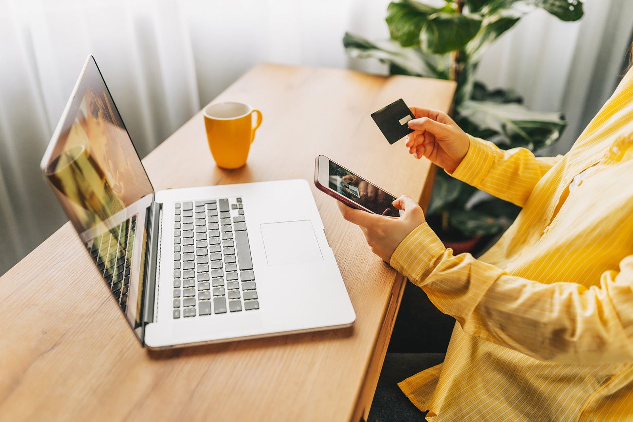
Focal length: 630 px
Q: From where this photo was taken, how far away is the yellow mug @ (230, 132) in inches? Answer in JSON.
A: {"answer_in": 39.3}
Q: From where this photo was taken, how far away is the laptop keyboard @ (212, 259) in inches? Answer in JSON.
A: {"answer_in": 32.2}
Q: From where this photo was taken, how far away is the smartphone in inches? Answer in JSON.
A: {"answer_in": 34.0}
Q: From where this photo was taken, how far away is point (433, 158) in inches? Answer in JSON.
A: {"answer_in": 41.1}
